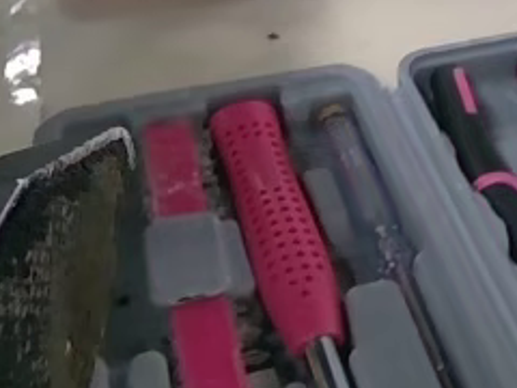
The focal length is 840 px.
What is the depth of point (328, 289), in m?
0.23
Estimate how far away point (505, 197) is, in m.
0.26
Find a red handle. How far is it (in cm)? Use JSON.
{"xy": [289, 259], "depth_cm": 24.0}
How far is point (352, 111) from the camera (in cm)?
29.7
